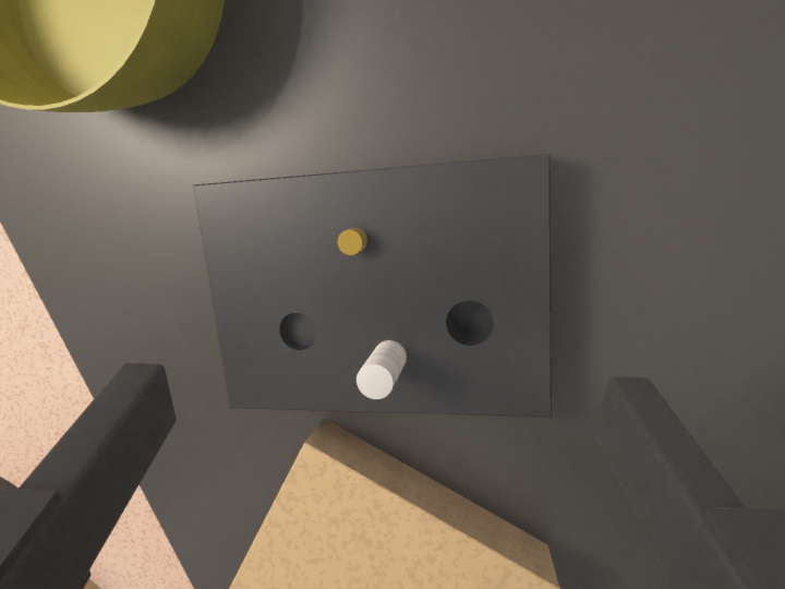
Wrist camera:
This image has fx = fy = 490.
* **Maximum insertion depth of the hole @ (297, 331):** 0.2 inches
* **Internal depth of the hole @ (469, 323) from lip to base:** 0.5 inches
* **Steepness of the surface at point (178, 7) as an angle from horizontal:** 86 deg
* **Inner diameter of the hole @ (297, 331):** 0.6 inches
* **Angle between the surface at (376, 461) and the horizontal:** 81 deg
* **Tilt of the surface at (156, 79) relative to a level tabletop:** 82 deg
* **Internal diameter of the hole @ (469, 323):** 0.7 inches
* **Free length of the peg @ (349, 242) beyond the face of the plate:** 0.3 inches
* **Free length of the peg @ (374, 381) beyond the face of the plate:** 1.0 inches
